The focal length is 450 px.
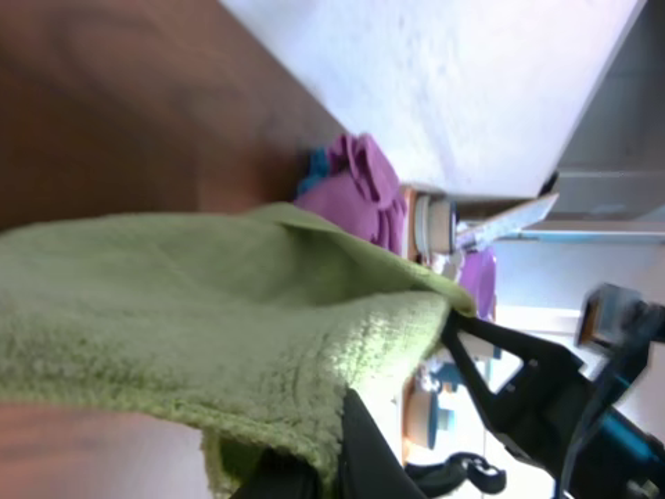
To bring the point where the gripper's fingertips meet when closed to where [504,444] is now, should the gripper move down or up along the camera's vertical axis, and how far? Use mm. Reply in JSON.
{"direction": "down", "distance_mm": 79}

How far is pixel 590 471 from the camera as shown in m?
0.250

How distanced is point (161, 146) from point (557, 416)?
0.313 metres

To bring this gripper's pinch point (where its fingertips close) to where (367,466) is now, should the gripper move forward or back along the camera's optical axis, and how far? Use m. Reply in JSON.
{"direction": "back", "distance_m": 0.034}

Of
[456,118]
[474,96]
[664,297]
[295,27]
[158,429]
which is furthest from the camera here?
[664,297]

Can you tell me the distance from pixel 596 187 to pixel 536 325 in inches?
51.12

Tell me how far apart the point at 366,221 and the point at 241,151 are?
177mm

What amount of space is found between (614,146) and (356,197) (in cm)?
169.4

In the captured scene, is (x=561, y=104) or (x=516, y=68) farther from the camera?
(x=561, y=104)

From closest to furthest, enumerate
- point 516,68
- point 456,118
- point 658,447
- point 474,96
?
point 658,447
point 516,68
point 474,96
point 456,118

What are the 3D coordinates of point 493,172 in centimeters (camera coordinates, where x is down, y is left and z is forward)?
(-19.5, -40.7, 114.9)

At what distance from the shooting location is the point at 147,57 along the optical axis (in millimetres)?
311

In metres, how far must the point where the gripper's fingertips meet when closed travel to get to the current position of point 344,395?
0.012

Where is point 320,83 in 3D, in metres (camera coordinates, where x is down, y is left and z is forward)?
(-0.230, 0.017, 0.625)

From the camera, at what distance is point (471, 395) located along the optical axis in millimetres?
279

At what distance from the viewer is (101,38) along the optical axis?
0.273 metres

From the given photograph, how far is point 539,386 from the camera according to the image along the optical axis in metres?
0.266

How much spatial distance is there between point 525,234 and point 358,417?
253.9cm

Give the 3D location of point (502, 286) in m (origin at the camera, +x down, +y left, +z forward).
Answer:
(0.245, -1.128, 3.026)

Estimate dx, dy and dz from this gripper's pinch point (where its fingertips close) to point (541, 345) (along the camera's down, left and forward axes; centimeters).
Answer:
(2.5, -13.1, 18.2)

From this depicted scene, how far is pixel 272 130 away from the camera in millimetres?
496

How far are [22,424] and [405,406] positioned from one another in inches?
47.63

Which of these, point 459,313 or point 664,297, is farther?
point 664,297

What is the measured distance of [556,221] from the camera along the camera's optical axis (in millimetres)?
2188

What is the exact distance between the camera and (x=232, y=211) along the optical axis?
0.421 meters

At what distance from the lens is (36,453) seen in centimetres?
23.9

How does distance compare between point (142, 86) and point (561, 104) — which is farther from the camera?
point (561, 104)
